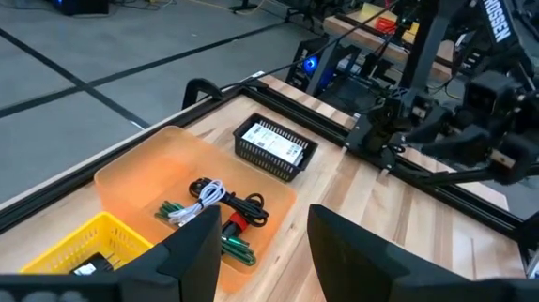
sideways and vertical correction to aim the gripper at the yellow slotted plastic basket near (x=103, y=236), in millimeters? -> Left by 187mm, down by 163mm
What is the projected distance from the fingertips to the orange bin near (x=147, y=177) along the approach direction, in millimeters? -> Approx. 385mm
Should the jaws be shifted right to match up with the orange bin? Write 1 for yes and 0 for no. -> 0
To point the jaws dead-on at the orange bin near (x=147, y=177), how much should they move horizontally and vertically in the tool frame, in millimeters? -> Left by 170mm, down by 140mm
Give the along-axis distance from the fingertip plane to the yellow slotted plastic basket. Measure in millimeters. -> Approx. 239mm
